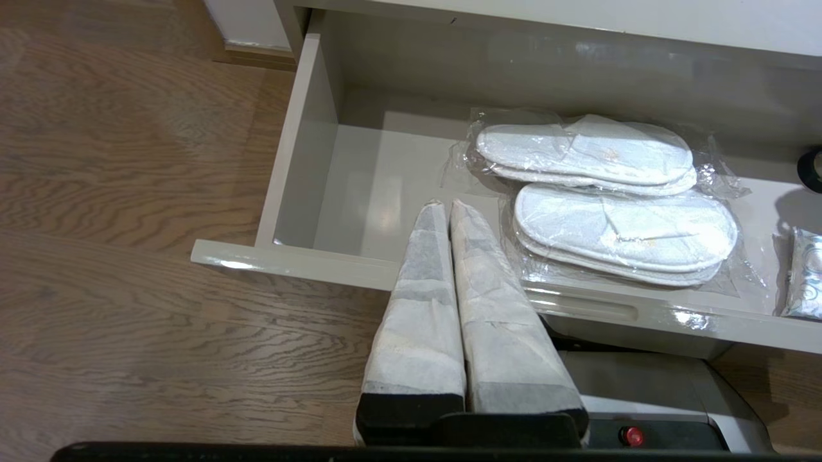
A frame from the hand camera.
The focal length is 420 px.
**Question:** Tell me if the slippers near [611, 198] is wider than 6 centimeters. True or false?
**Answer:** true

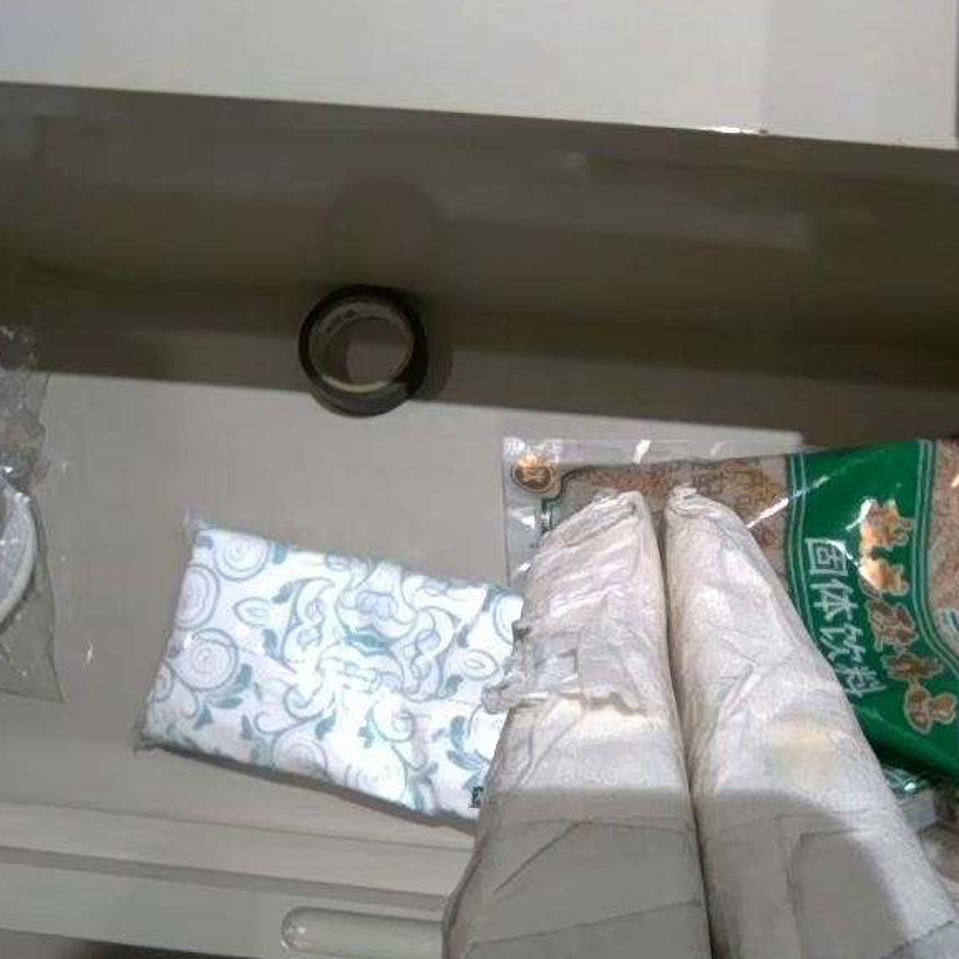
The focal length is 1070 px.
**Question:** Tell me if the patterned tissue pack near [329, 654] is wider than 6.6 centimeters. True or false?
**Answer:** true

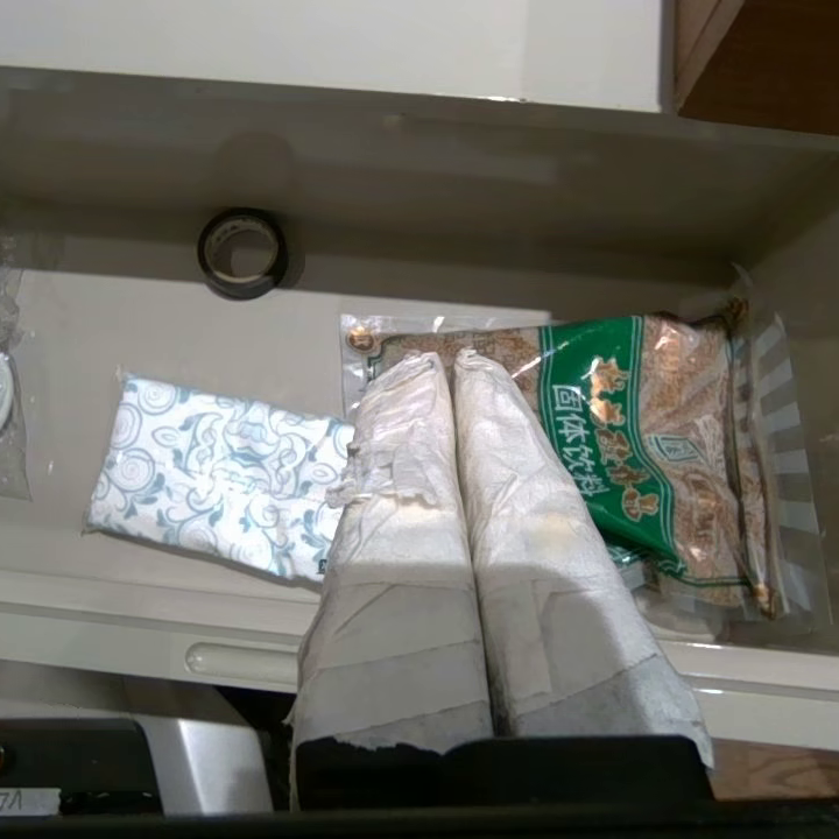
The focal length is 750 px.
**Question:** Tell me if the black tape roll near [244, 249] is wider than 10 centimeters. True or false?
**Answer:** false

